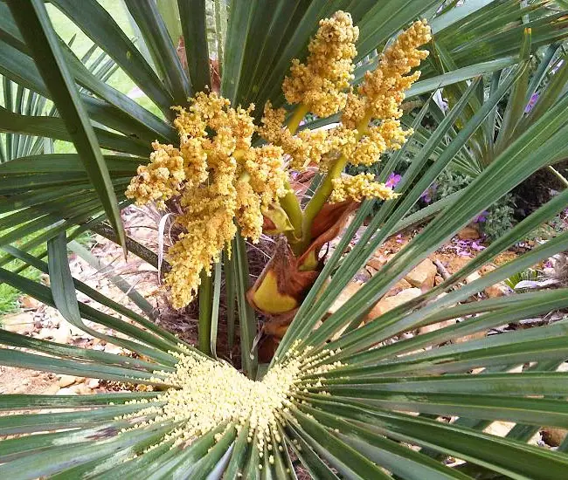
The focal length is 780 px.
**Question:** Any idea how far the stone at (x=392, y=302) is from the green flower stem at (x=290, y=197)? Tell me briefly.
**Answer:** approx 56.6 cm

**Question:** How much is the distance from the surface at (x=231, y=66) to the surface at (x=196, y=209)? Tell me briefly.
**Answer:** The distance is about 10.9 cm.

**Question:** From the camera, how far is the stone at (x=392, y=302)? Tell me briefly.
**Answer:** 120.1 cm.

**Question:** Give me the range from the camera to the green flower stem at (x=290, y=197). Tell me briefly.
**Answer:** It's roughly 67.5 cm from the lens.

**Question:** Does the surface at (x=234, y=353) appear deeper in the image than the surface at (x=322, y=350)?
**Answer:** Yes.

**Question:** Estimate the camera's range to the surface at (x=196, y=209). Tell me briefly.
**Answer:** 58.9 cm or so.

